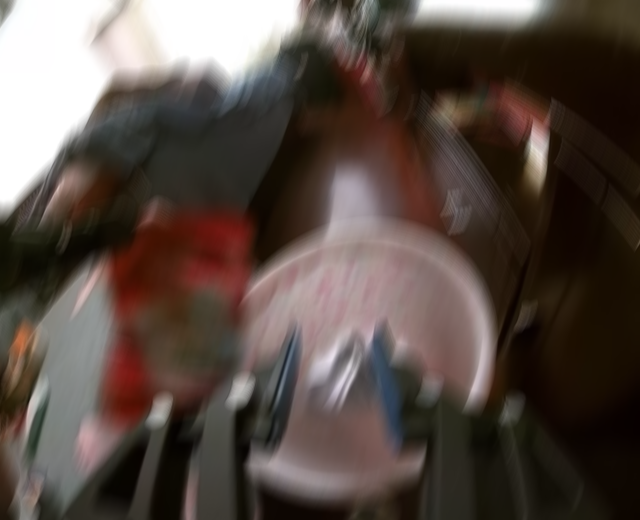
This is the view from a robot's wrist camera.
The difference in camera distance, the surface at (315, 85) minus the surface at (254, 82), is 988 mm.
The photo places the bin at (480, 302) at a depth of 159 mm.
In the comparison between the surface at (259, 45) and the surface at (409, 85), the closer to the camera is the surface at (409, 85).
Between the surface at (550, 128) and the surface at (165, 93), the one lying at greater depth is the surface at (165, 93).
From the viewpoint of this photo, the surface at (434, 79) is 572 mm away.
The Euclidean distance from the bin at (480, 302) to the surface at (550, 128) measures 135 mm.
